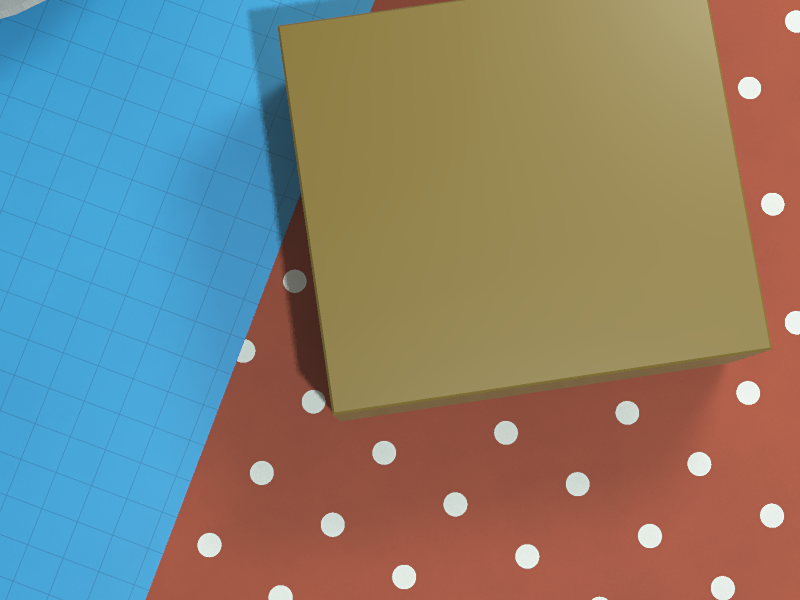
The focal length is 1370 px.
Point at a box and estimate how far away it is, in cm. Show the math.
Location: (518, 198)
Edge pixels: (305, 223), (737, 162)
Apparent size = sqrt((737 - 305)**2 + (223 - 162)**2) = 436 px
Physical size ~ 15.6 cm
Depth = focal length * physical size / apparent size = 1370 * 15.6 / 436 = 49.0 cm
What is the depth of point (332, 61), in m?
0.50
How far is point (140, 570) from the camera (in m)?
0.54
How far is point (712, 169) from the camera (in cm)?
49.2
